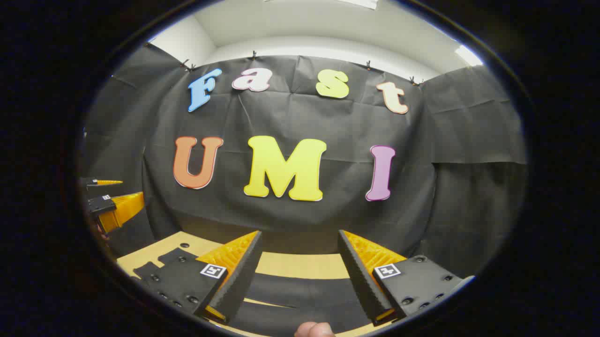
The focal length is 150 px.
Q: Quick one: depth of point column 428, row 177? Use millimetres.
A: 671 millimetres
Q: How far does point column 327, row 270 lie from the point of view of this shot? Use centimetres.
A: 52.8 centimetres
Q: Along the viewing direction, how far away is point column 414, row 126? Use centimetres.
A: 68.4 centimetres
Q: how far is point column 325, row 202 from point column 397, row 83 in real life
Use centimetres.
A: 105.0 centimetres
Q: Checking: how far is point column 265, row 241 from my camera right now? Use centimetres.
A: 62.9 centimetres
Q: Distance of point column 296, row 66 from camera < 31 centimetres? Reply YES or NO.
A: NO
